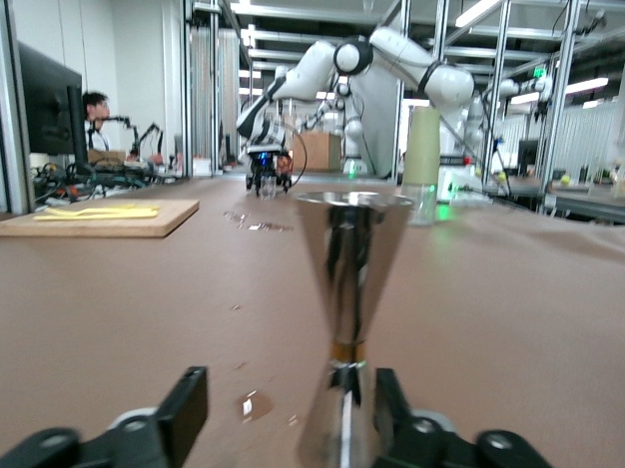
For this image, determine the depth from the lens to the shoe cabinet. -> This photo doesn't show any shoe cabinet.
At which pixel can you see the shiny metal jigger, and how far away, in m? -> [350, 322], 0.161 m
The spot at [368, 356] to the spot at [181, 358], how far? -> Looks like 0.123 m.
